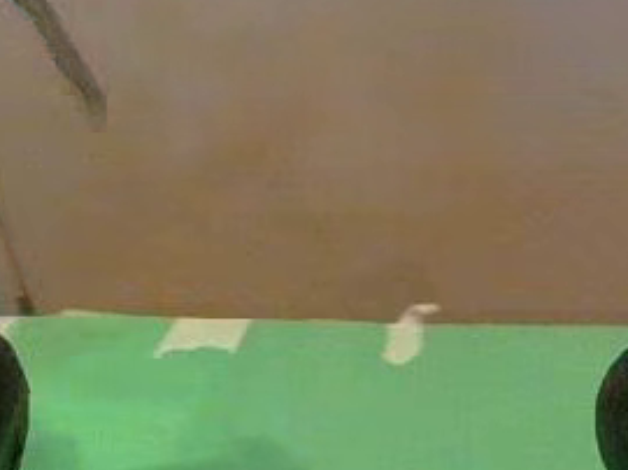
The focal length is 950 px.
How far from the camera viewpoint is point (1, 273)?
1008 mm

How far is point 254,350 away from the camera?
0.503 m

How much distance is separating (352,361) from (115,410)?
124mm

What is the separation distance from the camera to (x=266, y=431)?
44.3 centimetres

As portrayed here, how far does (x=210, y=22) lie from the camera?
2.781ft

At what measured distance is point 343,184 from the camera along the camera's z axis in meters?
0.900

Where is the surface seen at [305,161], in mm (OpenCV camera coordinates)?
(-9, -67, 895)

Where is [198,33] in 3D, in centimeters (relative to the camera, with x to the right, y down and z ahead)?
(-10.4, -17.9, 85.4)

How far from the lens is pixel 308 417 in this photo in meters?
0.449

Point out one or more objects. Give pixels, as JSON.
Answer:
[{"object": "beige wall", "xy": [491, 40]}]

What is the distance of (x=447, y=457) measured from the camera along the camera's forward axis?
0.415 meters

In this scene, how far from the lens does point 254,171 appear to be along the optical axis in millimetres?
908
